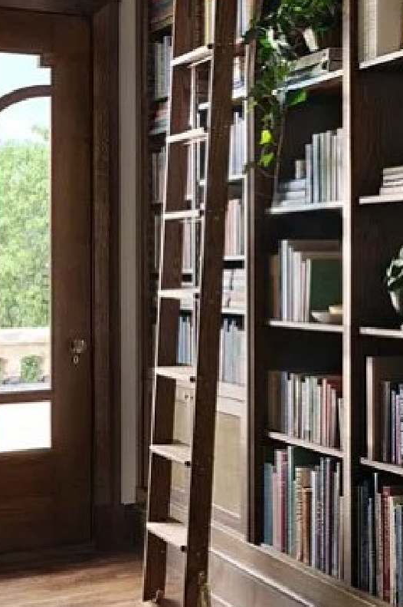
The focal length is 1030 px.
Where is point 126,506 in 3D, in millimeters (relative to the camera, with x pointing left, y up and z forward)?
(340, -912, 4677)

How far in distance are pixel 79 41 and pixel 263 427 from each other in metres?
1.96

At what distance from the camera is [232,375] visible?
3841 mm

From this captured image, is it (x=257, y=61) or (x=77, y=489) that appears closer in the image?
(x=257, y=61)

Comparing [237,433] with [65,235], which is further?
[65,235]

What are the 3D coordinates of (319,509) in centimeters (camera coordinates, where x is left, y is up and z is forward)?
(-38, -67, 335)

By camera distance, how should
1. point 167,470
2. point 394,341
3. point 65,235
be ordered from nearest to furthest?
point 394,341 → point 167,470 → point 65,235

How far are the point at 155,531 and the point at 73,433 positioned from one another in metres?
0.97

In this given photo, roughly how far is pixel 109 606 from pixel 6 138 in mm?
1956

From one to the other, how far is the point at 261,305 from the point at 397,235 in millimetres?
631

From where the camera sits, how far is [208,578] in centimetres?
392

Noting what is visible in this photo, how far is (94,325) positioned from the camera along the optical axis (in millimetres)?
4580

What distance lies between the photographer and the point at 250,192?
11.9ft

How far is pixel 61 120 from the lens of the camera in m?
4.49

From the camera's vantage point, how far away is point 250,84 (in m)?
3.54

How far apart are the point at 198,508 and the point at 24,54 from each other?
7.00 ft

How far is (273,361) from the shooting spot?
370cm

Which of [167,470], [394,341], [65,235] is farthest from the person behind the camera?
[65,235]

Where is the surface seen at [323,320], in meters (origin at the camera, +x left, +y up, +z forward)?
(-0.40, -0.05, 3.34)

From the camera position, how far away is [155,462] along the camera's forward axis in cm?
381

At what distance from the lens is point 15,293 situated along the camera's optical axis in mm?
4410

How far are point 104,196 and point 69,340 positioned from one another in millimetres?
651

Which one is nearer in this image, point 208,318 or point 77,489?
point 208,318
